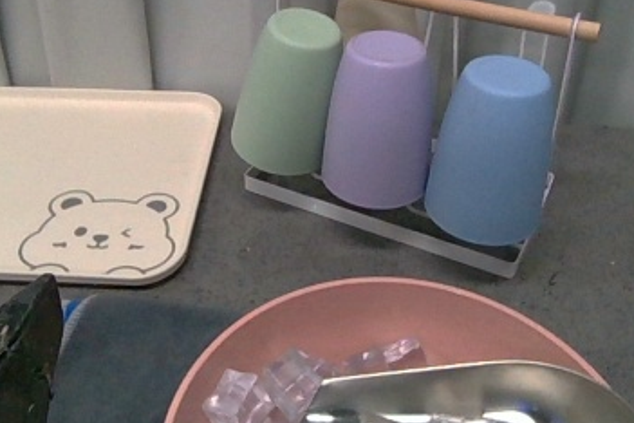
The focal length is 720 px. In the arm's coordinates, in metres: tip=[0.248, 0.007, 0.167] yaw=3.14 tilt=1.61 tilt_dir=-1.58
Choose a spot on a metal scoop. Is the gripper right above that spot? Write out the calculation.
Metal scoop: at (553, 413)
Where the gripper would land: below the image
Error right in the image ≈ 0.102 m
Error up in the image ≈ 0.131 m
Image right, in the arm's axes = (cos(yaw), sin(yaw)) = (cos(3.14), sin(3.14)) = (-1.000, 0.002)
Image up, in the arm's axes = (-sin(yaw), cos(yaw)) = (-0.002, -1.000)
Move = error right × image right + error up × image up = 0.102 × (-1.000, 0.002) + 0.131 × (-0.002, -1.000) = (-0.102, -0.131) m
Goal = tip + move = (0.248, 0.007) + (-0.102, -0.131) = (0.146, -0.124) m
Length of the move = √((-0.102)² + (-0.131)²) = 0.166 m
Lined up (within 0.02 m)? 0.166 ≥ 0.02, so no
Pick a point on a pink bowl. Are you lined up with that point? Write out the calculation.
Pink bowl: at (336, 320)
Where the gripper would land: below the image
Error right in the image ≈ 0.016 m
Error up in the image ≈ 0.207 m
Image right, in the arm's axes = (cos(yaw), sin(yaw)) = (cos(3.14), sin(3.14)) = (-1.000, 0.002)
Image up, in the arm's axes = (-sin(yaw), cos(yaw)) = (-0.002, -1.000)
Move = error right × image right + error up × image up = 0.016 × (-1.000, 0.002) + 0.207 × (-0.002, -1.000) = (-0.016, -0.207) m
Goal = tip + move = (0.248, 0.007) + (-0.016, -0.207) = (0.232, -0.200) m
Length of the move = √((-0.016)² + (-0.207)²) = 0.208 m
Lined up (within 0.02 m)? 0.208 ≥ 0.02, so no
